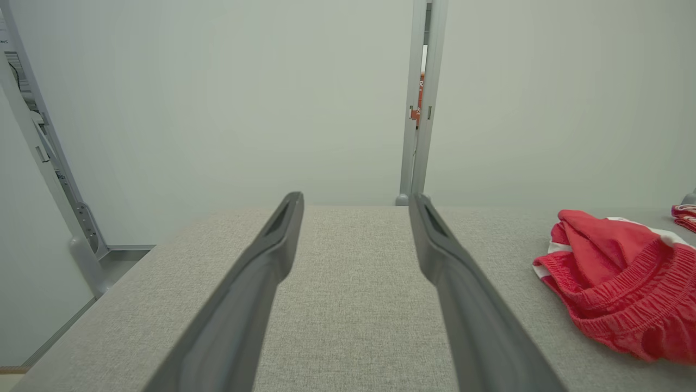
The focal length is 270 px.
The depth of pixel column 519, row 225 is 412 millimetres.
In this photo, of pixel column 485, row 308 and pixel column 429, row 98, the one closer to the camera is pixel column 485, row 308.
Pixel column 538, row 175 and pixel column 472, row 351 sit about 909 millimetres from each other.
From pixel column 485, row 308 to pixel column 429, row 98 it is 707 millimetres.
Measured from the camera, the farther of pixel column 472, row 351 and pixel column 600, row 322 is pixel column 600, row 322.
